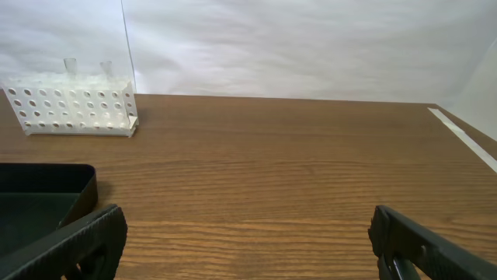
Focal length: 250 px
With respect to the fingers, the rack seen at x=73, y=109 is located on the left.
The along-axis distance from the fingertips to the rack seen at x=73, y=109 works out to 29 centimeters.
